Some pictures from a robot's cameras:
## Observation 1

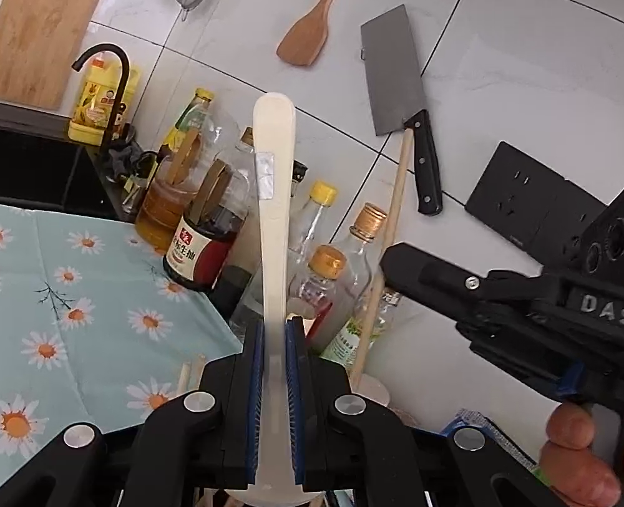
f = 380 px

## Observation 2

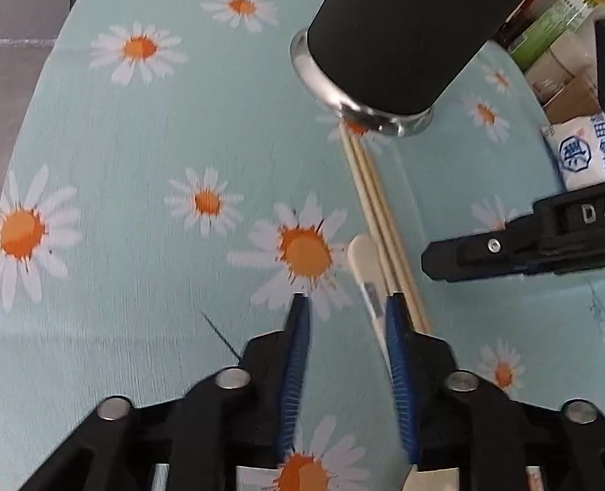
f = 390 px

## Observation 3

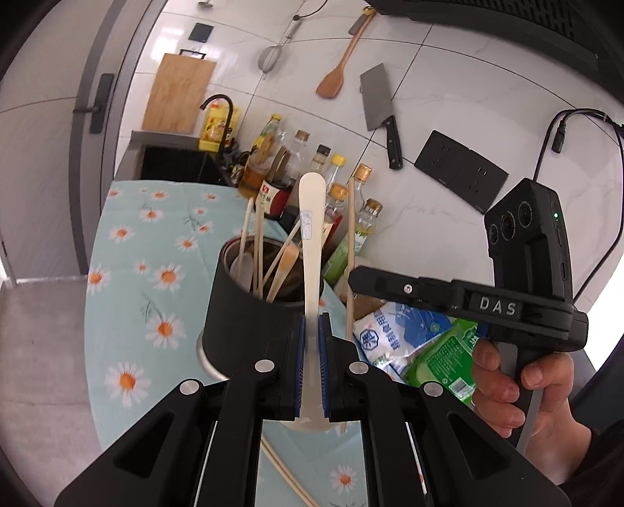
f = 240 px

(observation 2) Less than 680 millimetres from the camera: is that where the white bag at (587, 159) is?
yes
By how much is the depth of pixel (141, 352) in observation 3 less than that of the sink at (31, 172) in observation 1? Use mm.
544
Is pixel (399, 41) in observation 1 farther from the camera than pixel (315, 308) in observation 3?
yes
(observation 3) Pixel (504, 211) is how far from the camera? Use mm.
144
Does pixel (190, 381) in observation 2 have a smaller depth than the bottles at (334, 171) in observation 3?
yes
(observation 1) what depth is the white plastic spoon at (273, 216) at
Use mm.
125
